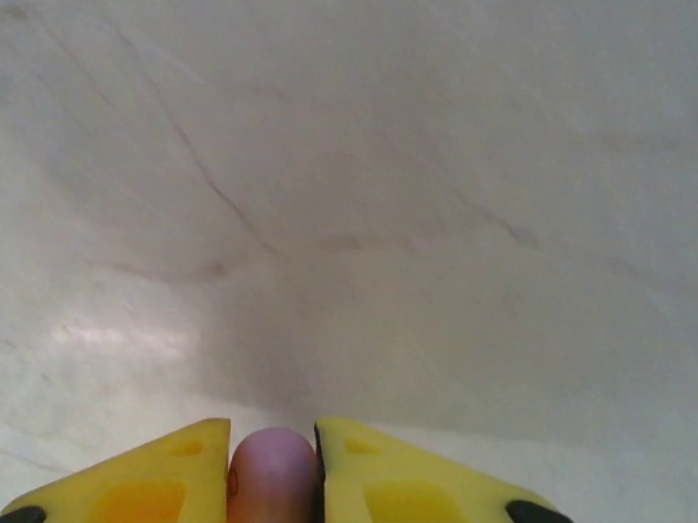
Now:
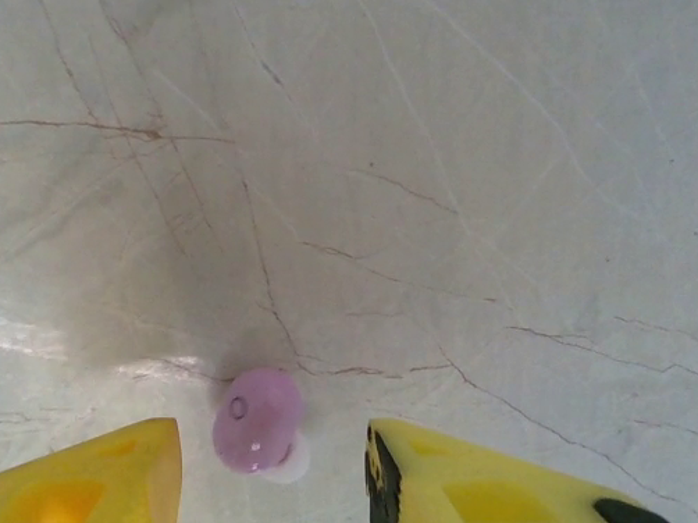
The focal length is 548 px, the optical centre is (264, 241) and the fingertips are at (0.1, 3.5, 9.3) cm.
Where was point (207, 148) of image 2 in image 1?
[72, 8]
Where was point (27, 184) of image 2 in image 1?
out of view
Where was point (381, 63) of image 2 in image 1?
out of view
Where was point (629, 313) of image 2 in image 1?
out of view
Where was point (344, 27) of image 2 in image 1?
out of view
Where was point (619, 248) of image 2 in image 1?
out of view
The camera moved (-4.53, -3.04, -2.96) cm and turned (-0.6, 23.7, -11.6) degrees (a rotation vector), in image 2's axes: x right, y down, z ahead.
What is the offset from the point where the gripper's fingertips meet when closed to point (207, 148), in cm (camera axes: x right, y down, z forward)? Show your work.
In image 1: (72, 8)
Lens distortion: small
Without the rotation = (72, 8) rotated by (0.6, -23.7, 11.6) degrees = (-172, -131)
Parallax in x = -172 - 207 = -379 px
Pixels from centre = -172 - 264 = -436 px
Depth = (focal length × move right - pixels from centre × move ahead) / parallax = (548 × (-4.53) - (-436) × (-2.96)) / (-379) = (-2482.44 - 1290.56) / (-379) = -3773 / (-379) = 10.0 cm
Right of the camera = (x - centre x) × depth / focal length = (207 - 264) × 10.0 / 548 = -1.0 cm
Down from the camera = (y - centre y) × depth / focal length = (148 - 241) × 10.0 / 548 = -1.7 cm
From the fingertips = (right, down, depth) - fingertips = (-1.0, -1.7, 10.0) - (0.1, 3.5, 9.3) = (-1.1, -5.2, 0.7) cm
Would closing now pinch that exact spot? no
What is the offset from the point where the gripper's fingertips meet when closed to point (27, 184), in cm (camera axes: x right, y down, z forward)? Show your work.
In image 1: out of view, so can't triangulate
Depth by eye ≈ 9.5 cm
Right of the camera = (x - centre x) × depth / focal length = (27 - 264) × 9.5 / 548 = -4.1 cm
Down from the camera = (y - centre y) × depth / focal length = (184 - 241) × 9.5 / 548 = -1.0 cm
From the fingertips = (right, down, depth) - fingertips = (-4.1, -1.0, 9.5) - (0.1, 3.5, 9.3) = (-4.2, -4.5, 0.2) cm
Would closing now pinch that exact spot? no
